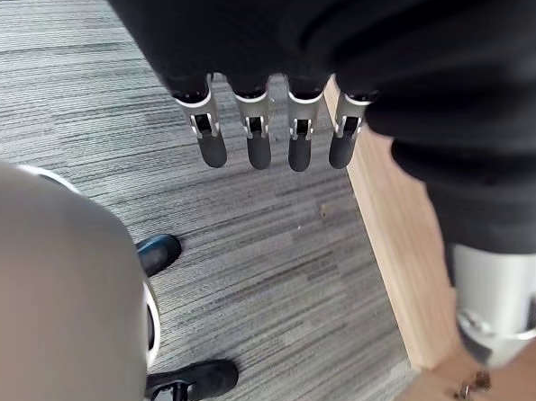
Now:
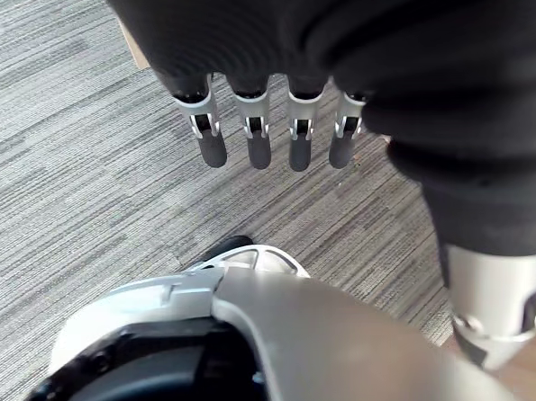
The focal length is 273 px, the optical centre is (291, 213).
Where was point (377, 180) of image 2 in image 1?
[336, 235]
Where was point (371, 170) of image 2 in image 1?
[334, 223]
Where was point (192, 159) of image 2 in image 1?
[155, 151]
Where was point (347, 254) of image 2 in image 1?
[281, 300]
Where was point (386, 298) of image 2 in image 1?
[305, 355]
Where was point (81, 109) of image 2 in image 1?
[54, 56]
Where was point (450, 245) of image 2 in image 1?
on the gripper
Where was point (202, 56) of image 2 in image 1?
on the gripper
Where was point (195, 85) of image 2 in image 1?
on the gripper
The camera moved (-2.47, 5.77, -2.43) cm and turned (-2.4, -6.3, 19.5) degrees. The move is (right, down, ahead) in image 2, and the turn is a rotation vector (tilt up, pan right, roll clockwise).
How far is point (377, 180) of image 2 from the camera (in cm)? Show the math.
In image 1: (336, 235)
Lens distortion: small
With the camera's turn undone = (336, 235) rotated by (2.4, 6.3, -19.5) degrees = (370, 202)
Shift in y = 202 - 180 = 22 px
Pixels from centre = 202 - 213 = -11 px
Depth = (focal length * move down - pixels from centre * move ahead) / shift = (273 * 5.77 - (-11) * (-2.43)) / 22 = (1575.21 - 26.73) / 22 = 1548.48 / 22 = 70.4 cm
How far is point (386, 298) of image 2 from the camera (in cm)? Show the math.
In image 1: (305, 355)
Lens distortion: small
With the camera's turn undone = (305, 355) rotated by (2.4, 6.3, -19.5) degrees = (379, 326)
Shift in y = 326 - 298 = 28 px
Pixels from centre = 326 - 213 = 113 px
Depth = (focal length * move down - pixels from centre * move ahead) / shift = (273 * 5.77 - 113 * (-2.43)) / 28 = (1575.21 - (-274.59)) / 28 = 1849.8 / 28 = 66.1 cm
